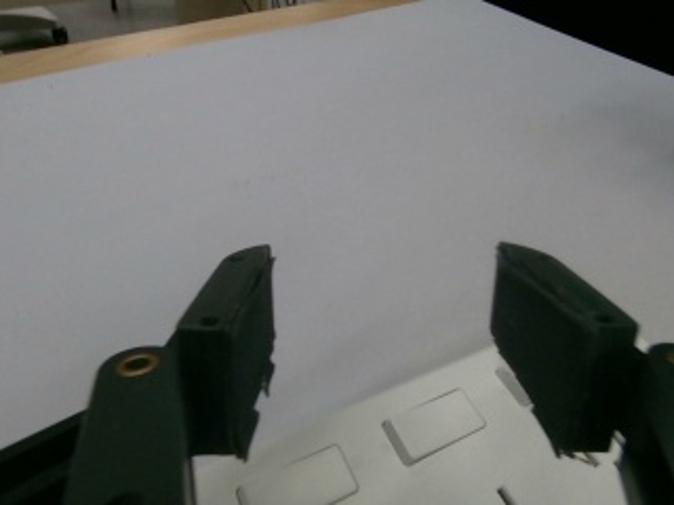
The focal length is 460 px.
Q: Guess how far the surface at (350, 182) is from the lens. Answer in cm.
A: About 26.1 centimetres
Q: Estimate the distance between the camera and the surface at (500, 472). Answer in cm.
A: About 12.8 centimetres
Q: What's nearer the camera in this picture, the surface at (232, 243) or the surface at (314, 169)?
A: The surface at (232, 243)
